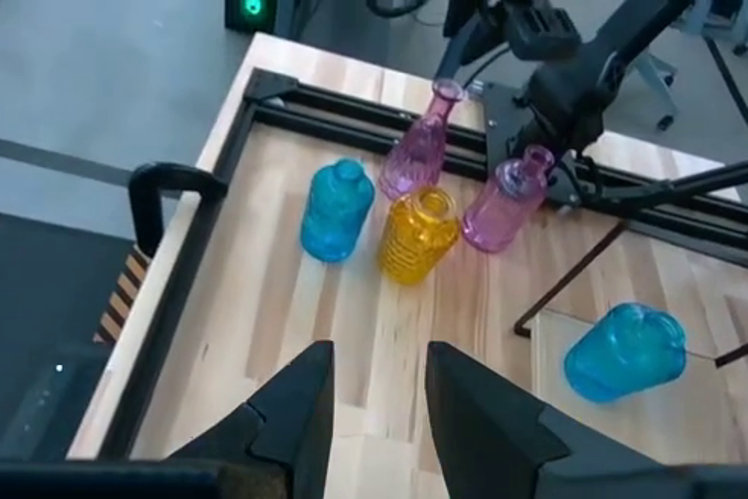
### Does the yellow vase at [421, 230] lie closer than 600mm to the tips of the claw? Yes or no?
yes

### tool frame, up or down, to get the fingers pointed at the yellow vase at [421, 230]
down

